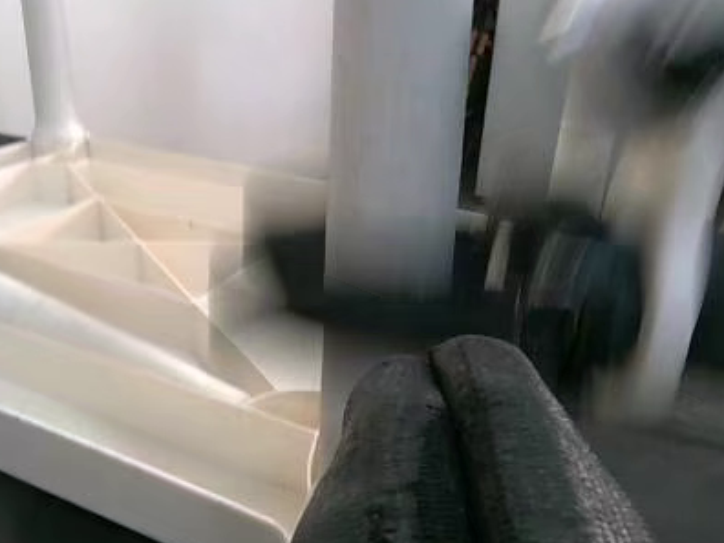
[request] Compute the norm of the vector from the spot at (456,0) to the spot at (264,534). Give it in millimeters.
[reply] About 167 mm.
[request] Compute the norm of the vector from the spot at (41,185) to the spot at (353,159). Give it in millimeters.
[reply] About 460 mm.
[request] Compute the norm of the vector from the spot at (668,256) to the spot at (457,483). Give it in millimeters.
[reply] About 126 mm.
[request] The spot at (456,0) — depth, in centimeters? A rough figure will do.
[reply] About 17 cm.
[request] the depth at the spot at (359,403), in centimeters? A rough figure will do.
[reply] About 8 cm.
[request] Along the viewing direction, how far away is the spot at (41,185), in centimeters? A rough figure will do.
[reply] About 57 cm.
